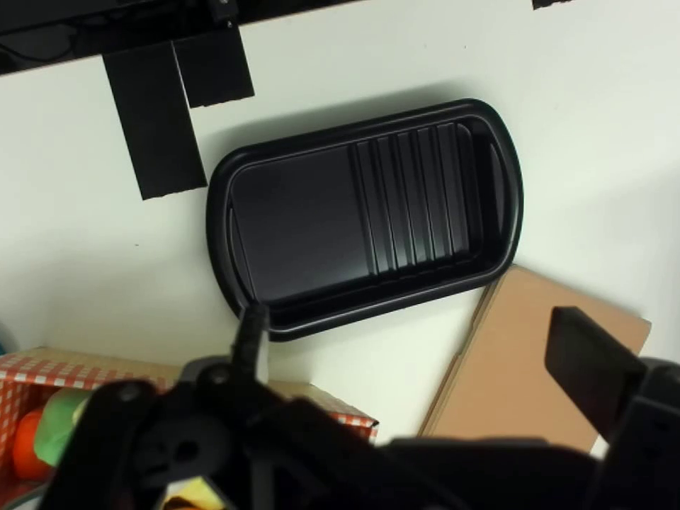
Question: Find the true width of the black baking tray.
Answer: 151mm

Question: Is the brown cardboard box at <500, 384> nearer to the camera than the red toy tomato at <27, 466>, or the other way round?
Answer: the red toy tomato

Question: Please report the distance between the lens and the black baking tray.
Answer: 424mm

